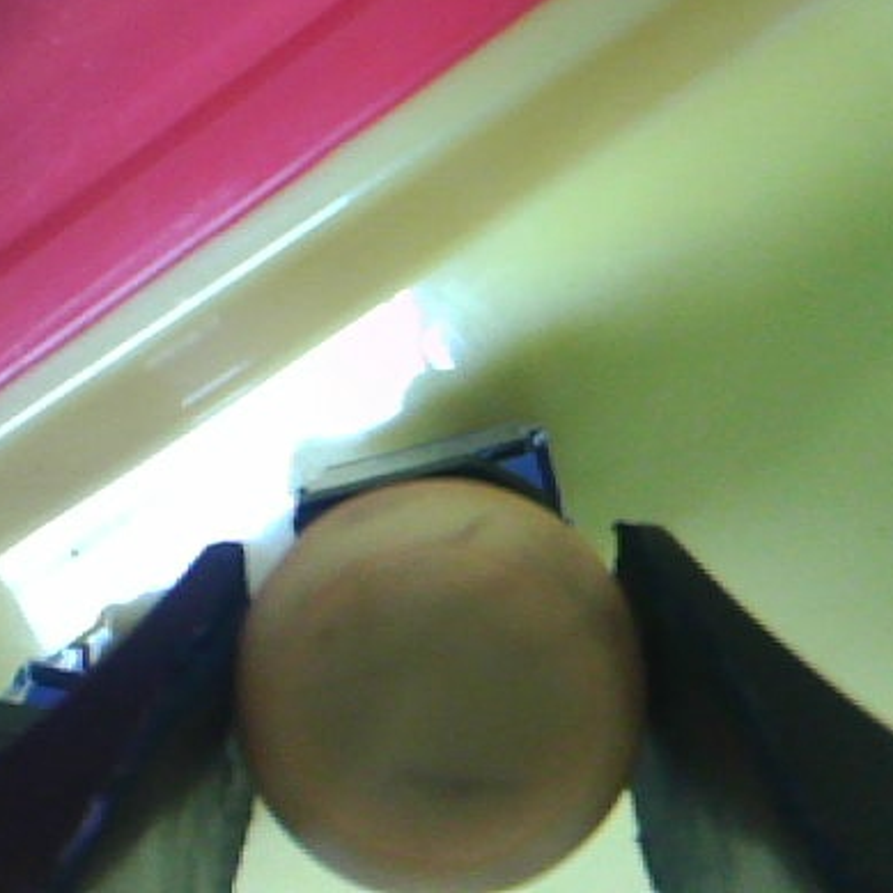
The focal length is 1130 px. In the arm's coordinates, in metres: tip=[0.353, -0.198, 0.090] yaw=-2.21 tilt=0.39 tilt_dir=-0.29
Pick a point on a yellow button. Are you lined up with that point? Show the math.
Yellow button: at (446, 701)
Where the gripper would land: (453, 625)
Gap right in the picture ~ 0.003 m
Gap up in the picture ~ 0.000 m
Picture right, in the arm's axes = (cos(yaw), sin(yaw)) = (cos(-2.21), sin(-2.21)) = (-0.597, -0.803)
Picture up, in the arm's axes = (-sin(yaw), cos(yaw)) = (0.803, -0.597)
Move = gap right * picture right + gap up * picture up = 0.003 * (-0.597, -0.803) + 0.000 * (0.803, -0.597) = (-0.002, -0.002) m
Target = tip + move = (0.353, -0.198) + (-0.002, -0.002) = (0.351, -0.200) m
Distance to move = sqrt((-0.002)**2 + (-0.002)**2) = 0.003 m
Lined up (within 0.02 m)? 0.003 < 0.02, so yes
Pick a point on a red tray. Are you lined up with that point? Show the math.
Red tray: at (154, 21)
Where the gripper would land: (453, 625)
Gap right in the picture ~ -0.058 m
Gap up in the picture ~ 0.083 m
Picture right, in the arm's axes = (cos(yaw), sin(yaw)) = (cos(-2.21), sin(-2.21)) = (-0.597, -0.803)
Picture up, in the arm's axes = (-sin(yaw), cos(yaw)) = (0.803, -0.597)
Move = gap right * picture right + gap up * picture up = -0.058 * (-0.597, -0.803) + 0.083 * (0.803, -0.597) = (0.101, -0.003) m
Target = tip + move = (0.353, -0.198) + (0.101, -0.003) = (0.454, -0.201) m
Distance to move = sqrt(0.101**2 + (-0.003)**2) = 0.101 m
Lined up (within 0.02 m)? 0.101 >= 0.02, so no
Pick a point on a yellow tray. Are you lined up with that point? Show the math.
Yellow tray: at (891, 249)
Where the gripper would land: (453, 625)
Gap right in the picture ~ 0.060 m
Gap up in the picture ~ 0.041 m
Picture right, in the arm's axes = (cos(yaw), sin(yaw)) = (cos(-2.21), sin(-2.21)) = (-0.597, -0.803)
Picture up, in the arm's axes = (-sin(yaw), cos(yaw)) = (0.803, -0.597)
Move = gap right * picture right + gap up * picture up = 0.060 * (-0.597, -0.803) + 0.041 * (0.803, -0.597) = (-0.003, -0.073) m
Target = tip + move = (0.353, -0.198) + (-0.003, -0.073) = (0.350, -0.271) m
Distance to move = sqrt((-0.003)**2 + (-0.073)**2) = 0.073 m
Lined up (within 0.02 m)? 0.073 >= 0.02, so no
